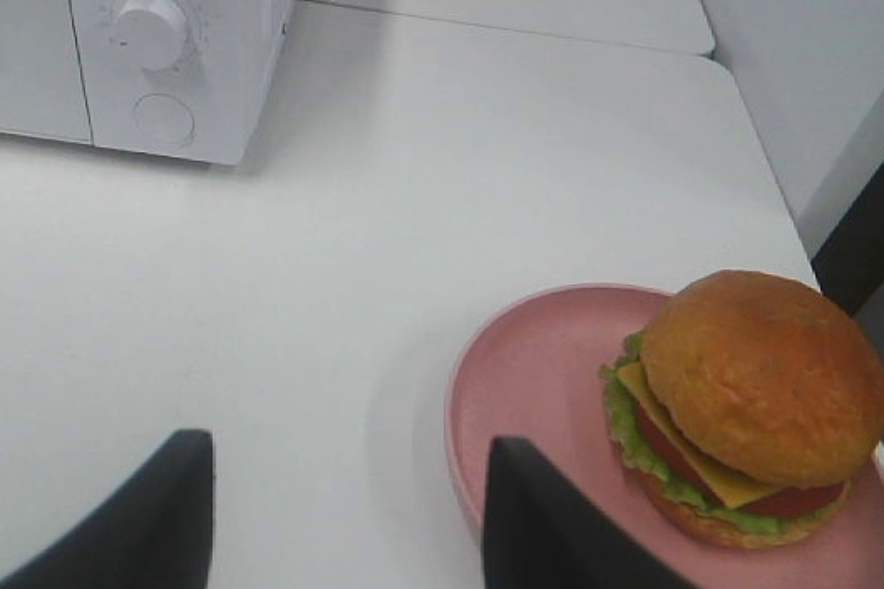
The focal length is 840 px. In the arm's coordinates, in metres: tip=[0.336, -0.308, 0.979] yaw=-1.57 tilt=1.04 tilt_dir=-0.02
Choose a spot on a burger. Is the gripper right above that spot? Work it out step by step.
Burger: pixel (744, 395)
Spot straight below the gripper: below the picture
Offset right in the picture ≈ 0.165 m
Offset up in the picture ≈ 0.121 m
Picture right, in the arm's axes = (cos(yaw), sin(yaw)) = (cos(-1.57), sin(-1.57)) = (0.001, -1.000)
Picture up, in the arm's axes = (-sin(yaw), cos(yaw)) = (1.000, 0.001)
Move = offset right · picture right + offset up · picture up = 0.165 · (0.001, -1.000) + 0.121 · (1.000, 0.001) = (0.121, -0.165) m
Goal = tip + move = (0.336, -0.308) + (0.121, -0.165) = (0.457, -0.473) m
Distance to move = √(0.121² + (-0.165)²) = 0.205 m
Lined up (within 0.02 m)? 0.205 ≥ 0.02, so no
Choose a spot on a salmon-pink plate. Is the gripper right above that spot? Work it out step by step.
Salmon-pink plate: pixel (533, 389)
Spot straight below the gripper: below the picture
Offset right in the picture ≈ 0.104 m
Offset up in the picture ≈ 0.165 m
Picture right, in the arm's axes = (cos(yaw), sin(yaw)) = (cos(-1.57), sin(-1.57)) = (0.001, -1.000)
Picture up, in the arm's axes = (-sin(yaw), cos(yaw)) = (1.000, 0.001)
Move = offset right · picture right + offset up · picture up = 0.104 · (0.001, -1.000) + 0.165 · (1.000, 0.001) = (0.165, -0.104) m
Goal = tip + move = (0.336, -0.308) + (0.165, -0.104) = (0.501, -0.412) m
Distance to move = √(0.165² + (-0.104)²) = 0.195 m
Lined up (within 0.02 m)? 0.195 ≥ 0.02, so no
